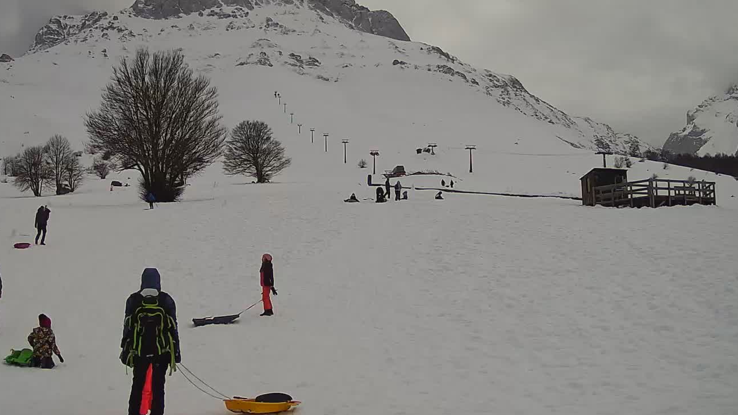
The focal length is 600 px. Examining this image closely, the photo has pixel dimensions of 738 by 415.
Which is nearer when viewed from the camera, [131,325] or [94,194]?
[131,325]

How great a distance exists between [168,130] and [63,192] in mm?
34424

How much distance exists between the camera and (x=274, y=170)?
214 feet

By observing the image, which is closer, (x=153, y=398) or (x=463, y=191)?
(x=153, y=398)

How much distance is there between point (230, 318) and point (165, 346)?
8.19 metres

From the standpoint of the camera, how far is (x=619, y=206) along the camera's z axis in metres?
29.0

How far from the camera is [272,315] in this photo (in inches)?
626

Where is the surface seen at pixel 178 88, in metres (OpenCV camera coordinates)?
(-12.65, -7.86, 39.03)

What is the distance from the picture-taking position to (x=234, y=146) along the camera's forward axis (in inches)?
2522

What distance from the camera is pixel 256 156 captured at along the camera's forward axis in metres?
61.2

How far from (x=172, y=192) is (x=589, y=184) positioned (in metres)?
25.3

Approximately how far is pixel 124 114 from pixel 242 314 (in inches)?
1036

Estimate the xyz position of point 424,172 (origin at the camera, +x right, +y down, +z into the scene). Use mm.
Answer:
(6976, -4513, 77775)

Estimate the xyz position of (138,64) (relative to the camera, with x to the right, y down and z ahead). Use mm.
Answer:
(-15327, -9508, 39017)

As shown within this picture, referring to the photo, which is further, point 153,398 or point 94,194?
point 94,194

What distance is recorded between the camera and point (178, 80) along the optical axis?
39501 mm

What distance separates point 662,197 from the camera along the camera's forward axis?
27.7 metres

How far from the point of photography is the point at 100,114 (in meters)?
40.0

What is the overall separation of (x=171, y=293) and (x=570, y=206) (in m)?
19.6

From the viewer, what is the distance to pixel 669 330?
12384mm

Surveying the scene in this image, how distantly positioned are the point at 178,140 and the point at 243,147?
23.8m
